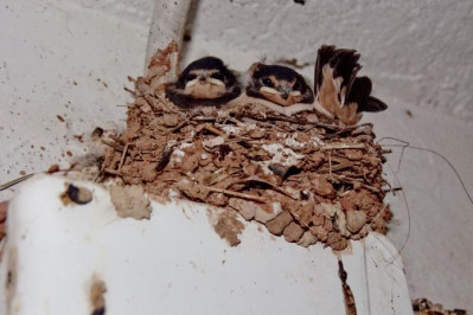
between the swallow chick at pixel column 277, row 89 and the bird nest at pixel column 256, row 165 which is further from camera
swallow chick
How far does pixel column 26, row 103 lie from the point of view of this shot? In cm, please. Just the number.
38.3
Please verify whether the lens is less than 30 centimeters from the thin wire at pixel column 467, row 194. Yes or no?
no
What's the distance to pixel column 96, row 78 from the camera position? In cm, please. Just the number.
41.4
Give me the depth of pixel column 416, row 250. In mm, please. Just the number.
450
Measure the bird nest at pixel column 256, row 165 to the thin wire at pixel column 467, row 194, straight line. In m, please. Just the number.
0.174
